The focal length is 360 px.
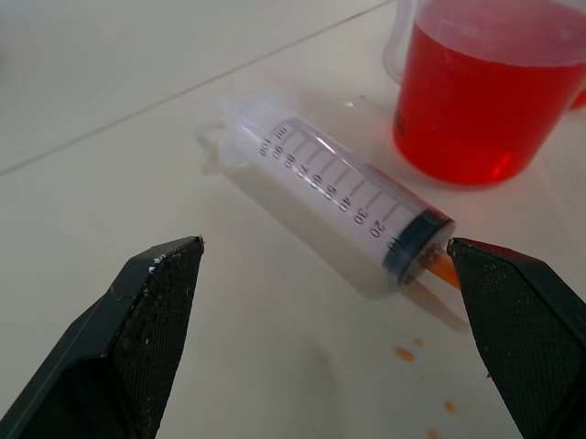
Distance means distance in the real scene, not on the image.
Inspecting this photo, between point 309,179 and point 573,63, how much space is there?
0.120 meters

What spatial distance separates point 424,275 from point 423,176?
67 mm

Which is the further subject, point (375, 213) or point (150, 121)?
point (150, 121)

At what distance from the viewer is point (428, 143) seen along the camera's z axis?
19.3 cm

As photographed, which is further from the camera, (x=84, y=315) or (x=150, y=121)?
(x=150, y=121)

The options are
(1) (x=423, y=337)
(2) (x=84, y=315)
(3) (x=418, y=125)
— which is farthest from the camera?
(3) (x=418, y=125)

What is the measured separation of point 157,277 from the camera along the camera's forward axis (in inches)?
2.79

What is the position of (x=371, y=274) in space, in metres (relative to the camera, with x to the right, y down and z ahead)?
(0.036, 0.025, 0.164)

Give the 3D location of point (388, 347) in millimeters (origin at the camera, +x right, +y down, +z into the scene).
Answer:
(38, 50, 140)

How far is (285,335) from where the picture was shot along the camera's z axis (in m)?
0.142

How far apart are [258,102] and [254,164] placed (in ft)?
0.114

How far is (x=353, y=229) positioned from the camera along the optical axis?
0.533 feet

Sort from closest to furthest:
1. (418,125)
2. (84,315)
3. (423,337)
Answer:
(84,315)
(423,337)
(418,125)

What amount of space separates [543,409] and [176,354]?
7.2 centimetres

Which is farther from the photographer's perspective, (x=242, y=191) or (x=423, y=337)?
(x=242, y=191)

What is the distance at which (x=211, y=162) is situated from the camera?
0.211m

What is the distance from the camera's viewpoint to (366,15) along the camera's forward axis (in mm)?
329

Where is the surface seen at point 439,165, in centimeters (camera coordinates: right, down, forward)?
(8.1, -3.1, 19.7)

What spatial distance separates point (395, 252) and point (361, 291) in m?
0.023

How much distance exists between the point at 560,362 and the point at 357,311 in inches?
3.70

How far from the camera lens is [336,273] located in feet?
0.539

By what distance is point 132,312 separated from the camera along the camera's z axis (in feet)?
0.205

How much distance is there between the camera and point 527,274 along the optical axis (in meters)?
0.071
